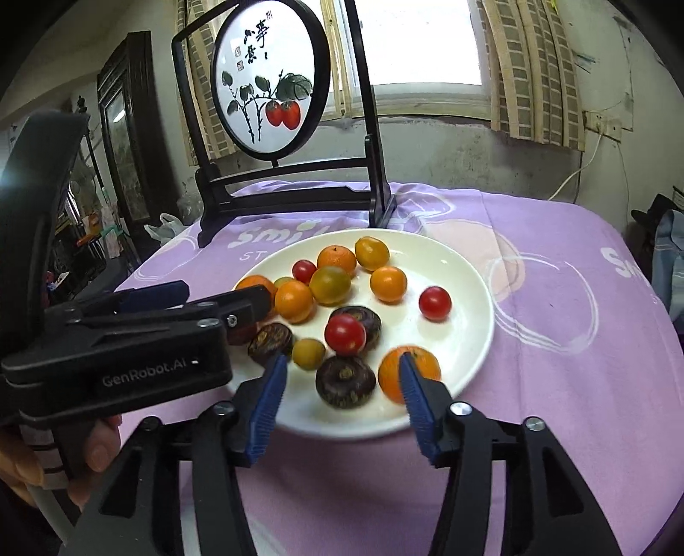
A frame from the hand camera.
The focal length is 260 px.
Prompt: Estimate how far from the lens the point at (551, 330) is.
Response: 7.4 in

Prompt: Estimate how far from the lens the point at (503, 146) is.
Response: 27.6 in

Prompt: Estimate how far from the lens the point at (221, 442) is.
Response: 2.4 in

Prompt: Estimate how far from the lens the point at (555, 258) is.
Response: 10.0 in

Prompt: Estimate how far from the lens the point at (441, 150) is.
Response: 32.1 in

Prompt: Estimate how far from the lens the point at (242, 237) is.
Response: 17.3 in

